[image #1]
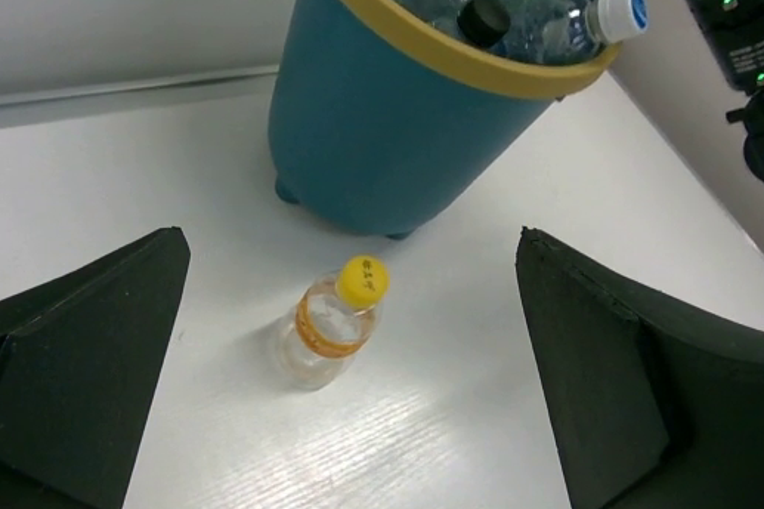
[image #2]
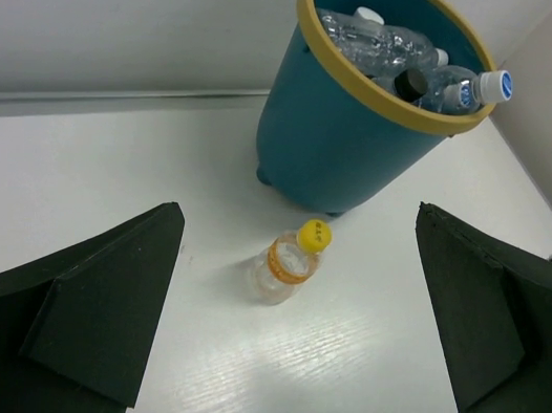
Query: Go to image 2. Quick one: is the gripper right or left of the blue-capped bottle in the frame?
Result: Left
